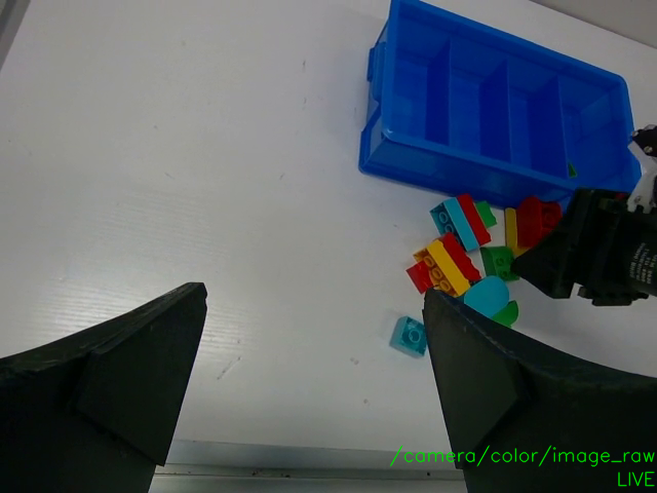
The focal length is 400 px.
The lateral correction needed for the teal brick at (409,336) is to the right.
